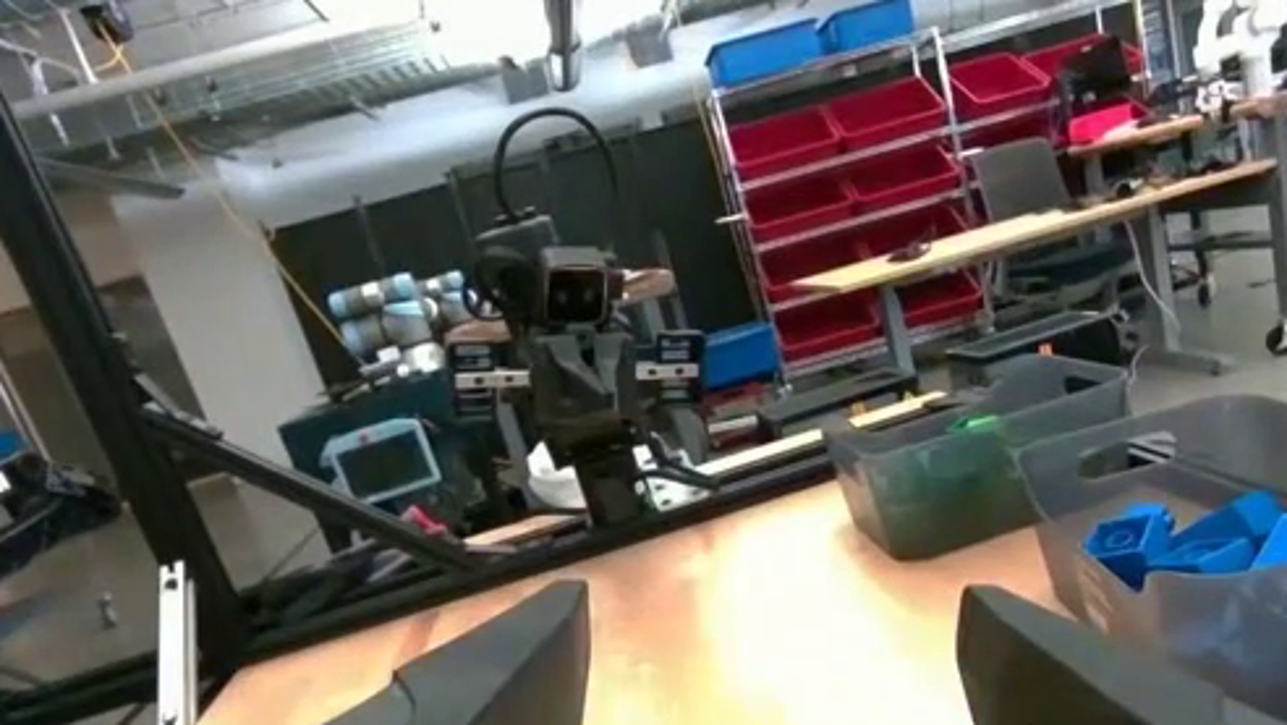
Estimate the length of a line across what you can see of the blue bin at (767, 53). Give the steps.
Physical size ≈ 58.8 cm
Opposite edges: (709, 69), (817, 39)
Apparent size = √((817 − 709)² + (69 − 39)²) = 112 px
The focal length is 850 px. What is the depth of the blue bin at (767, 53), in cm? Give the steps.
Depth = focal length × physical size ÷ apparent size = 850 × 58.8 ÷ 112 = 446.2 cm
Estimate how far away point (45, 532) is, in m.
0.902
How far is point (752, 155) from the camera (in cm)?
450.6
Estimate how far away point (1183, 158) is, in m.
3.758
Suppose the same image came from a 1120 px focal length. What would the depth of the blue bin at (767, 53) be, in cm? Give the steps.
Depth = focal length × physical size ÷ apparent size = 1120 × 58.8 ÷ 112 = 588.0 cm
